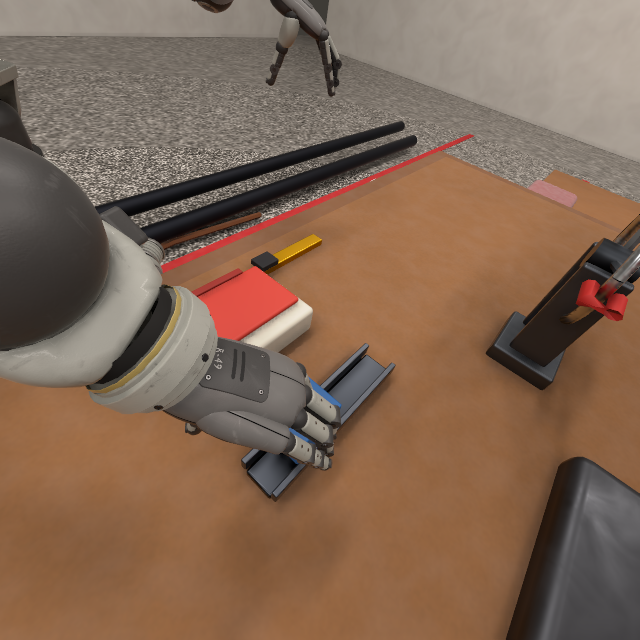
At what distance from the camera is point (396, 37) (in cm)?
570.3

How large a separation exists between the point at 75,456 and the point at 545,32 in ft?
22.043

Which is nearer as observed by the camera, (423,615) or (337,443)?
(423,615)

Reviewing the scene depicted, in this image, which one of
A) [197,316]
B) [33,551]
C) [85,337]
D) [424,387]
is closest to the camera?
[85,337]

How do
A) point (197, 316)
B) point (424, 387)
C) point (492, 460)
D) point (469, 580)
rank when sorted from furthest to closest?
1. point (424, 387)
2. point (492, 460)
3. point (469, 580)
4. point (197, 316)

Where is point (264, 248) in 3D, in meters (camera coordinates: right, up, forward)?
(-0.110, 0.142, 0.661)

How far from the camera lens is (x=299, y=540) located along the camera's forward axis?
0.343 m

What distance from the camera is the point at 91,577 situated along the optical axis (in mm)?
300

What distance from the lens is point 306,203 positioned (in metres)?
2.419

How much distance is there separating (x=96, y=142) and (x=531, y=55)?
5737 millimetres

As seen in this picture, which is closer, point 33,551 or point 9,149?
point 9,149

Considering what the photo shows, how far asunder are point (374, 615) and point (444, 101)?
6.435m

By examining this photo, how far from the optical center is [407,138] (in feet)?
10.899

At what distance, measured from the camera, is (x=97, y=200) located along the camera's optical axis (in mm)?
2063

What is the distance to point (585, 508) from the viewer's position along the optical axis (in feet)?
1.228

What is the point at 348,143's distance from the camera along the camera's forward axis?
2874 mm

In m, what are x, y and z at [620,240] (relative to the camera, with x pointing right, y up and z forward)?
(0.438, 0.116, 0.484)

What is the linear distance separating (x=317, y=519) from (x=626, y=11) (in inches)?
256.79

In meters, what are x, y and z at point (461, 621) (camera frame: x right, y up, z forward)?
(0.136, -0.290, 0.320)

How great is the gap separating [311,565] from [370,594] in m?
0.062

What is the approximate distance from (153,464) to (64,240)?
338 mm

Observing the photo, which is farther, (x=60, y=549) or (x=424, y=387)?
(x=424, y=387)

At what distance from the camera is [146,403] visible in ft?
0.469
